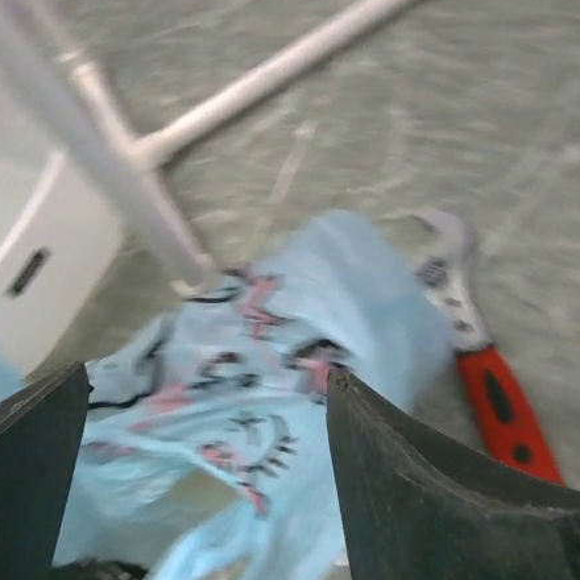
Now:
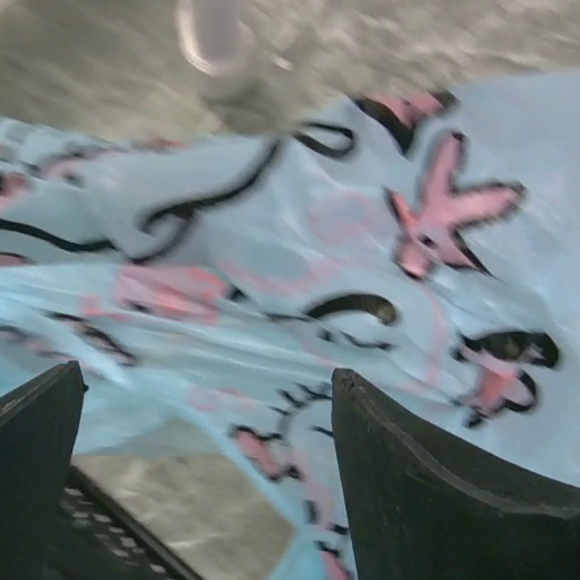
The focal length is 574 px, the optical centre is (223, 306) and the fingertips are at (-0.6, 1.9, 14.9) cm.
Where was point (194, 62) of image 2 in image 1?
[185, 293]
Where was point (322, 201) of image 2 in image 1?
[204, 321]
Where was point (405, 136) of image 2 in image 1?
[243, 276]
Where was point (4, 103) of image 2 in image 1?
[92, 359]
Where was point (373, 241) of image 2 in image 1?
[231, 329]
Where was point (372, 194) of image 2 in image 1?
[227, 309]
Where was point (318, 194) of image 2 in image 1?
[202, 319]
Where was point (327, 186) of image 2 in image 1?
[204, 314]
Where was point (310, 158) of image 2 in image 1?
[197, 306]
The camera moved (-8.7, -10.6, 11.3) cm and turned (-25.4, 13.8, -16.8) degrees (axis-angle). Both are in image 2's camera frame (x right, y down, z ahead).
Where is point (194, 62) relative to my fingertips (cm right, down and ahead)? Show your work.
Same point in image 1: (185, 293)
Lens distortion: small
Corrected for the turn = (185, 293) rotated by (25.4, -13.8, 16.8) degrees = (75, -24)
Parallax in x = 75 - 194 = -119 px
Pixels from centre = 75 - 223 = -148 px
Depth = (focal length * move right - pixels from centre * move ahead) / parallax = (574 * (-8.7) - (-148) * 11.3) / (-119) = (-4993.8 - (-1672.4)) / (-119) = -3321.4 / (-119) = 27.9 cm
Right of the camera = (x - centre x) * depth / focal length = (194 - 223) * 27.9 / 574 = -1.4 cm
Down from the camera = (y - centre y) * depth / focal length = (62 - 306) * 27.9 / 574 = -11.9 cm
Offset = (right, down, depth) - fingertips = (-1.4, -11.9, 27.9) - (-0.6, 1.9, 14.9) = (-0.8, -13.8, 13.0) cm
Would closing now pinch that exact spot? no
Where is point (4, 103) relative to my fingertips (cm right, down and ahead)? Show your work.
Same point in image 1: (92, 359)
Lens distortion: small
Corrected for the turn = (92, 359) rotated by (25.4, -13.8, 16.8) degrees = (-53, 18)
Parallax in y = 18 - 103 = -85 px
Pixels from centre = 18 - 306 = -288 px
Depth = (focal length * move down - pixels from centre * move ahead) / parallax = (574 * (-10.6) - (-288) * 11.3) / (-85) = (-6084.4 - (-3254.4)) / (-85) = -2830 / (-85) = 33.3 cm
Right of the camera = (x - centre x) * depth / focal length = (4 - 223) * 33.3 / 574 = -12.7 cm
Down from the camera = (y - centre y) * depth / focal length = (103 - 306) * 33.3 / 574 = -11.8 cm
Offset = (right, down, depth) - fingertips = (-12.7, -11.8, 33.3) - (-0.6, 1.9, 14.9) = (-12.1, -13.7, 18.4) cm
Would closing now pinch that exact spot? no
